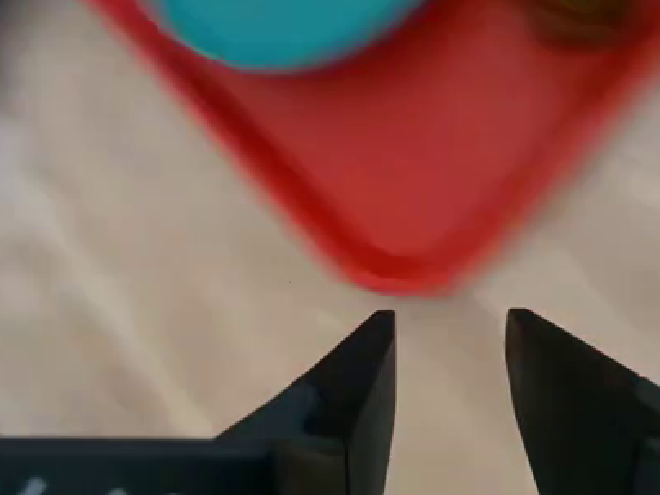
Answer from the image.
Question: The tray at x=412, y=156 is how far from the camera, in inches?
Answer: 12.2 in

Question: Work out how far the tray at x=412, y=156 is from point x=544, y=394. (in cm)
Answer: 24.3 cm

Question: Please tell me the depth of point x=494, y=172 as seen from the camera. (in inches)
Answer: 11.1 in

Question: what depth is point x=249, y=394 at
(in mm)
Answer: 381 mm

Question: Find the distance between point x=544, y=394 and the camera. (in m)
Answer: 0.080 m

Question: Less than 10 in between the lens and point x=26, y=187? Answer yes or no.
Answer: No

